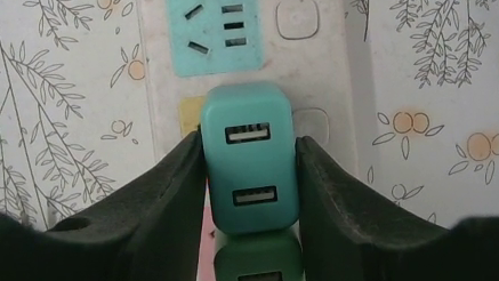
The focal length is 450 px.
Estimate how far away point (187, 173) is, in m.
0.108
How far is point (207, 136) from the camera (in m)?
0.127
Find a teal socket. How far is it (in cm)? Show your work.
Pixel: (215, 27)
Edges: (169, 31), (259, 23)
Apparent size = sqrt((259 - 169)^2 + (31 - 23)^2) = 90 px
Actual size ≈ 3.4 cm
Distance from the camera = focal length * actual size / apparent size = 450 * 3.4 / 90 = 17.0 cm
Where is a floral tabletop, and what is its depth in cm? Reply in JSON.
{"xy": [25, 21], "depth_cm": 19.6}
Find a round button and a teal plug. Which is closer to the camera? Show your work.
Round button: at (297, 17), depth ≈ 16.8 cm
Teal plug: at (248, 139), depth ≈ 12.9 cm
Depths: 12.9 < 16.8
Closer: teal plug
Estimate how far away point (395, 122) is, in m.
0.202
